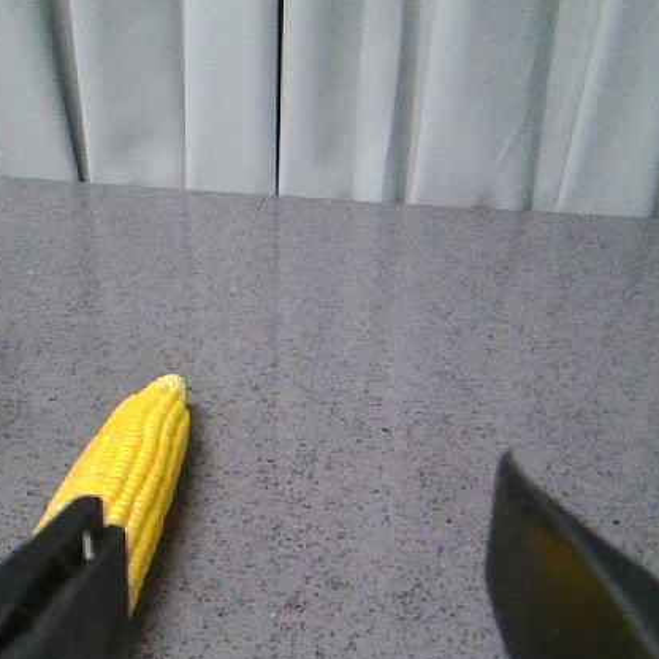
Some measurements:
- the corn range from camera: 34.9cm.
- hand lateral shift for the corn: 7.6cm left.
